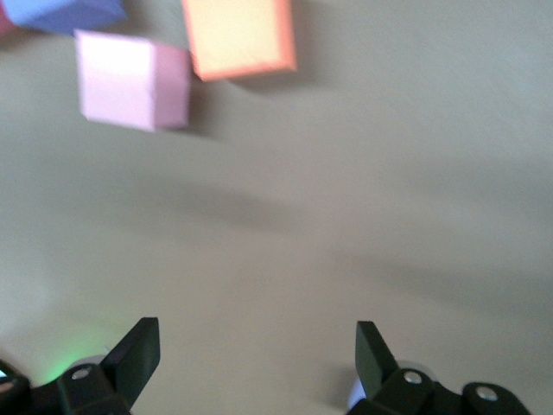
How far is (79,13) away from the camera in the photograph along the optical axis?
0.258 m

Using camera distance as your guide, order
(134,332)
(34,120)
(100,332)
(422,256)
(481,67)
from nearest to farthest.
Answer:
(134,332)
(481,67)
(422,256)
(34,120)
(100,332)

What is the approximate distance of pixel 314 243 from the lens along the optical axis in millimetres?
325

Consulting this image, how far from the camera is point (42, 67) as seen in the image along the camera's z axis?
1.041 feet

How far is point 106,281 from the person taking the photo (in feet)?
1.294

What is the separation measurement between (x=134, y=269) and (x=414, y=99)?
0.334 m

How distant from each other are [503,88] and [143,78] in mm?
269

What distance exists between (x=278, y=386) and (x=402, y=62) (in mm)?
366

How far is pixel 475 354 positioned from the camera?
0.334 metres

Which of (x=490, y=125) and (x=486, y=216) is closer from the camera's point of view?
(x=490, y=125)

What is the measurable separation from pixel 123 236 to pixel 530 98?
39.6 centimetres

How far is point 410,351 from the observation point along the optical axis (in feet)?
1.139

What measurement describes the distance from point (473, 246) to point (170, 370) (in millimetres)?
378

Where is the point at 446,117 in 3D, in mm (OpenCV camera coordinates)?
(133, -75, 266)

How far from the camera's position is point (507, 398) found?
9.5 cm

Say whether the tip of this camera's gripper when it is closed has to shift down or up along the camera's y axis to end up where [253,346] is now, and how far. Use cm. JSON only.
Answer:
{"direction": "down", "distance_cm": 9.3}

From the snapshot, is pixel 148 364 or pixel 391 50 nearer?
pixel 148 364

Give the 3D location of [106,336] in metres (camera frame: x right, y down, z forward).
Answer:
(-0.222, 0.161, 0.427)

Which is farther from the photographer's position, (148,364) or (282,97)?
(282,97)

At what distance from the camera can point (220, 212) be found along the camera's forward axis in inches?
13.14

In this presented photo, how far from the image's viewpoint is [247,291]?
361mm

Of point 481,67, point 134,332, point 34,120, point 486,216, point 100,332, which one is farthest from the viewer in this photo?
point 100,332

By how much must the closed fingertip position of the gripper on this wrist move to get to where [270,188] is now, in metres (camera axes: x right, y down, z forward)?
(0.002, -0.083, 0.151)

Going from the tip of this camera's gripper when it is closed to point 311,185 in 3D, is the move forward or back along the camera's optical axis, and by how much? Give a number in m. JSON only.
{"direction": "forward", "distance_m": 0.142}

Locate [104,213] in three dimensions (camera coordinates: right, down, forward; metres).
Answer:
(-0.190, 0.003, 0.362)

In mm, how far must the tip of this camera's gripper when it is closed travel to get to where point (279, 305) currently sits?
198

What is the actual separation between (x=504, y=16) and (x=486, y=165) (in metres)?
0.107
